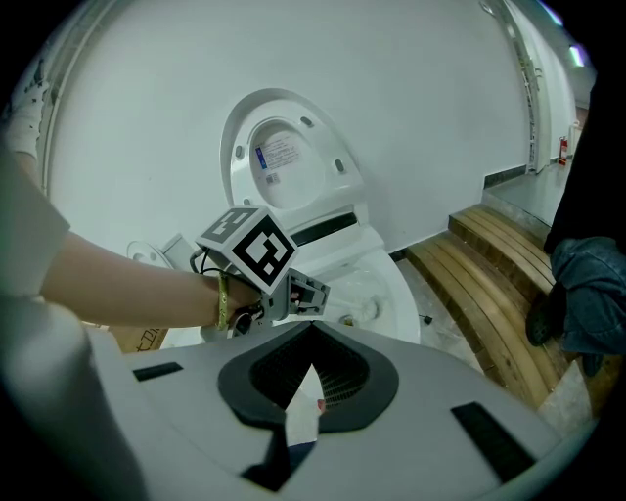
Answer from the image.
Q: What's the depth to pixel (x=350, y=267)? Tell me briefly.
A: Approximately 52.0 centimeters.
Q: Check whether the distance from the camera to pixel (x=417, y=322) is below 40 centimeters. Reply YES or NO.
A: YES.
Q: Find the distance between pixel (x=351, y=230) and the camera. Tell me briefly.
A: Roughly 47.0 centimeters.
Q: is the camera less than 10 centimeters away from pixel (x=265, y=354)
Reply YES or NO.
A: YES.
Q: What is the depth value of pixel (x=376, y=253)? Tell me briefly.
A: About 46.3 centimeters.
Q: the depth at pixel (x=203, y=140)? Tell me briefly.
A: Roughly 45.0 centimeters from the viewpoint.
